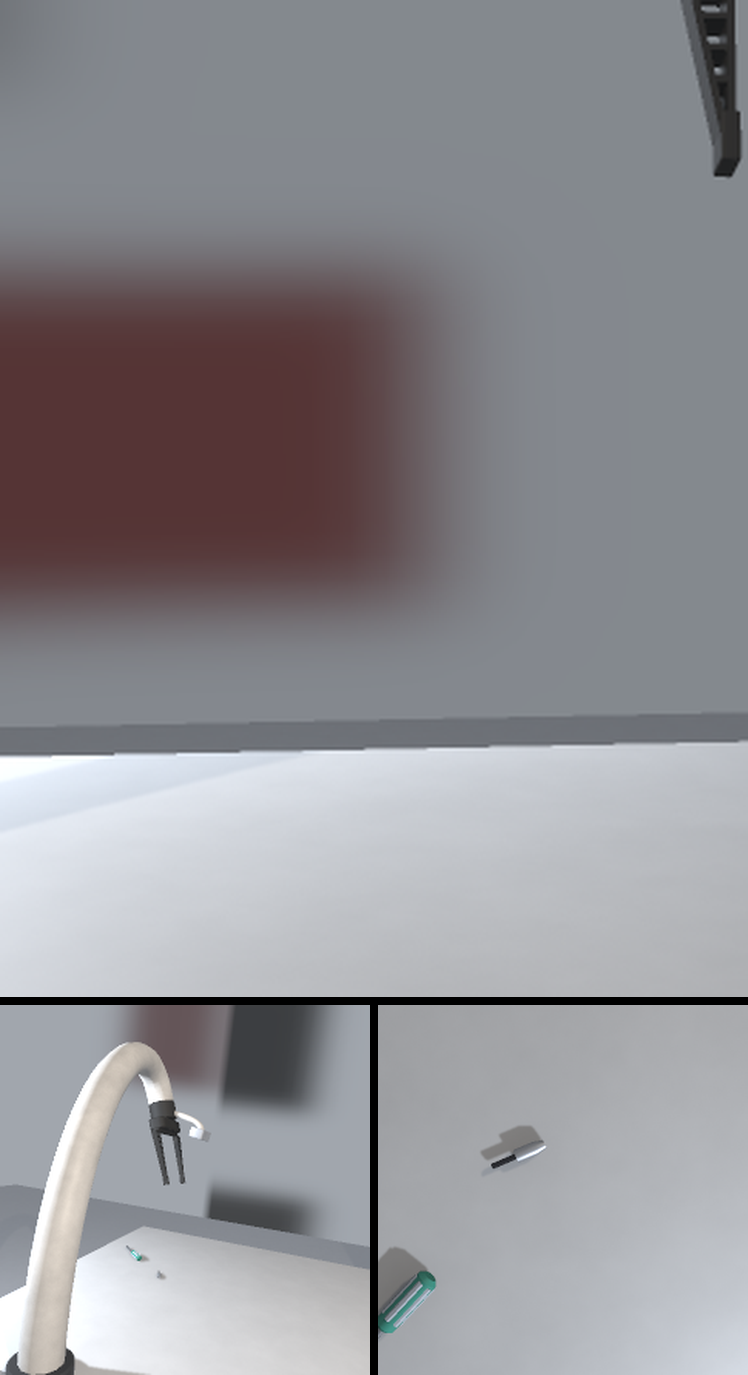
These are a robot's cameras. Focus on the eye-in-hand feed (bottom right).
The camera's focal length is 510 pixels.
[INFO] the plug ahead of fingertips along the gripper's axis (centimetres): 21.1
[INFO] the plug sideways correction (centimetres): 0.5 left
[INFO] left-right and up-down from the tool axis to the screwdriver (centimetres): 9.4 left, 18.5 down
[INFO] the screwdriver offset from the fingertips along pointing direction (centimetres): 16.4
